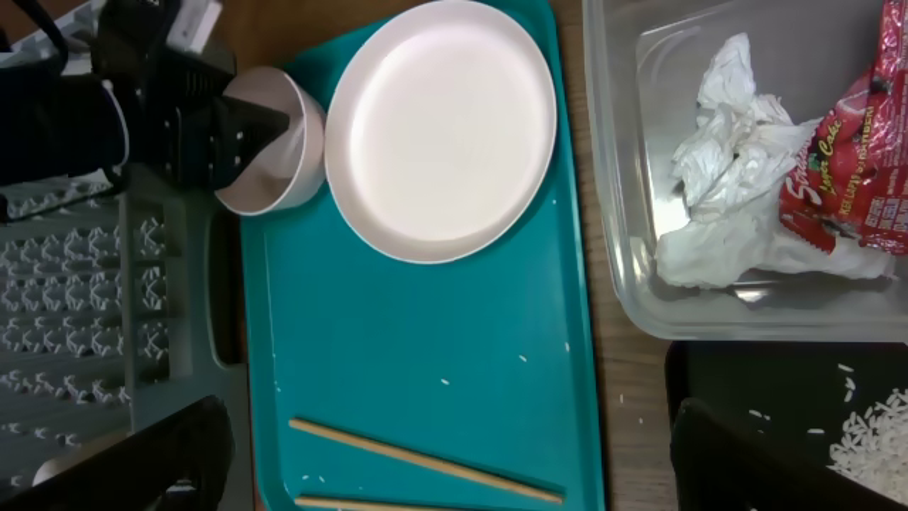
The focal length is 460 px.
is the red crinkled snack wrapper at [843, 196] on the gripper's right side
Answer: yep
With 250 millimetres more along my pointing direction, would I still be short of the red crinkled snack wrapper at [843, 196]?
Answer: nope
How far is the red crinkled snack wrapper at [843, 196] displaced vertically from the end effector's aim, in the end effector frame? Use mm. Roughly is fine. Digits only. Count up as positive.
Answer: 12
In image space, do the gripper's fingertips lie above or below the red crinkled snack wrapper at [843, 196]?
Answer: below
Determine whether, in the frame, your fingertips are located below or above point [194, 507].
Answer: above
